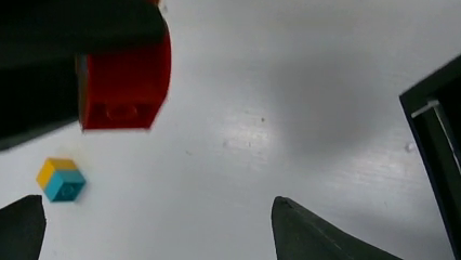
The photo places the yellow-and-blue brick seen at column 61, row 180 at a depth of 44.5 cm.
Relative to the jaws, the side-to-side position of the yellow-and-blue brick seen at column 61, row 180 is 11.3 cm left.
